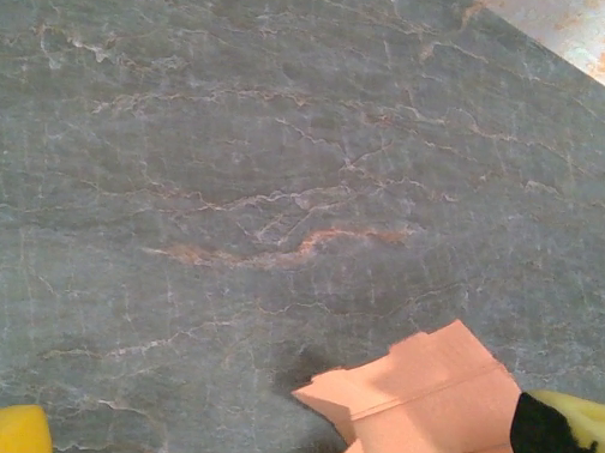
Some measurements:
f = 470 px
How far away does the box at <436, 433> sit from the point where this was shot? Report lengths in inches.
That's 9.1in.
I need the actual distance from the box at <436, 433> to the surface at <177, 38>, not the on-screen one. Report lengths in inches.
Looks like 10.4in.
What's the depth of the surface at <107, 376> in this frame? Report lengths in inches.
About 8.8in.
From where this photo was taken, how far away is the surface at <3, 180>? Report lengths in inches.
Maybe 8.8in.
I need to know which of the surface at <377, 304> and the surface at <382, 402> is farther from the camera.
The surface at <377, 304> is deeper.
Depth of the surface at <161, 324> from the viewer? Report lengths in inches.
About 9.5in from the camera.
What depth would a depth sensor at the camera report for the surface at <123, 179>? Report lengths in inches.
That's 9.9in.
